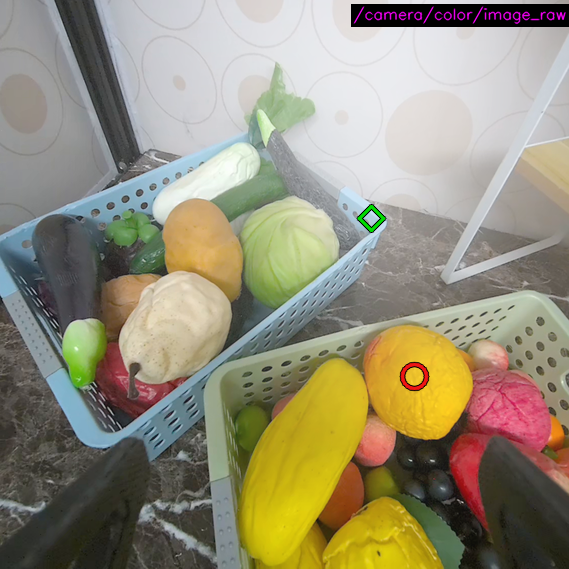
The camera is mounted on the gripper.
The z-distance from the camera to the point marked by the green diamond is 35 centimeters.
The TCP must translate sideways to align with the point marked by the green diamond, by 7 centimeters right.
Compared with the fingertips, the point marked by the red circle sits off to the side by 7 centimeters right.
